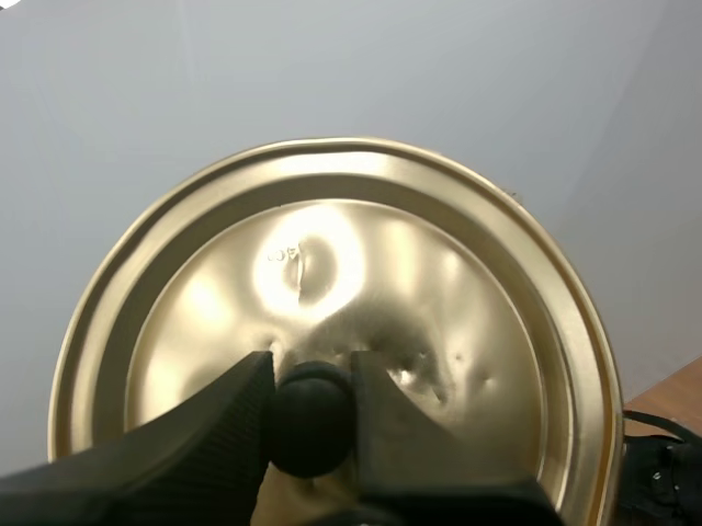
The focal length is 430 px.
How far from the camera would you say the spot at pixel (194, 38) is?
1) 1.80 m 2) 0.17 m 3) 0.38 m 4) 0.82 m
3) 0.38 m
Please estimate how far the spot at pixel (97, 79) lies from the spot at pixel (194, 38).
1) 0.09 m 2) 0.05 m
1) 0.09 m
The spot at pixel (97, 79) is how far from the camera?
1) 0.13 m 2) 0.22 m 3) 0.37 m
3) 0.37 m
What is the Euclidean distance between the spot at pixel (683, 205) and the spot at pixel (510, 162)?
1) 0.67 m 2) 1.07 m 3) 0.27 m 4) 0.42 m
3) 0.27 m
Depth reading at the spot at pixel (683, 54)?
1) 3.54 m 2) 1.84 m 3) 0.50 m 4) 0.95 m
3) 0.50 m
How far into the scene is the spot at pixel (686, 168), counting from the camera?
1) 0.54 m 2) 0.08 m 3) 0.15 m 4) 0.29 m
1) 0.54 m
